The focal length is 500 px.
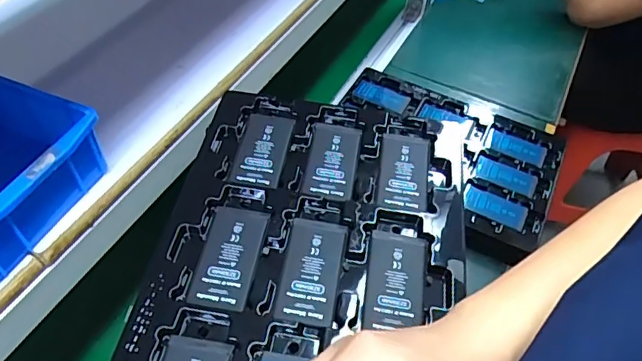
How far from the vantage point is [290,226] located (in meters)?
0.40

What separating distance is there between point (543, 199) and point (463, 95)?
23.1cm

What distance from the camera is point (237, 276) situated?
14.36 inches

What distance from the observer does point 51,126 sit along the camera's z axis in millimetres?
403

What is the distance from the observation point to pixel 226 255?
37.5 centimetres

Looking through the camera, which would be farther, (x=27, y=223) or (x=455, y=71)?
(x=455, y=71)

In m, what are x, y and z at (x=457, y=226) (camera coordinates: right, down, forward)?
(0.107, 0.036, 0.395)

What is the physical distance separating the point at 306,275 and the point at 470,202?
0.37 m

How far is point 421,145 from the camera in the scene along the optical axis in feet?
1.48

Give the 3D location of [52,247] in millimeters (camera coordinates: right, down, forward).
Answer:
(-200, 50, 373)

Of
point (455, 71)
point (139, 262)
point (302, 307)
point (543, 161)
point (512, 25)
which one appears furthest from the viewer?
point (512, 25)

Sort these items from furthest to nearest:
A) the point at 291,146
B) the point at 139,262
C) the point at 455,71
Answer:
the point at 455,71 > the point at 139,262 > the point at 291,146

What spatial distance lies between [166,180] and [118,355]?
0.20m

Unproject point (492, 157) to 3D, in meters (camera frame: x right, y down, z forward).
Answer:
(0.245, -0.033, 0.716)

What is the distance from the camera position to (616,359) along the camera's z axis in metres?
0.20

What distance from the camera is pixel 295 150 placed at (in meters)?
0.45

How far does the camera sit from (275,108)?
478mm

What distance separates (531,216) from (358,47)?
53.5 cm

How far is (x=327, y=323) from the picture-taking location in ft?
1.14

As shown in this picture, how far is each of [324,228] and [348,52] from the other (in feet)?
2.29

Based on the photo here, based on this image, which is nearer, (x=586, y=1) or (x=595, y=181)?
(x=586, y=1)

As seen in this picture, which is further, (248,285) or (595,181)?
(595,181)

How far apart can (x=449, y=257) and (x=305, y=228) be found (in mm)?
112
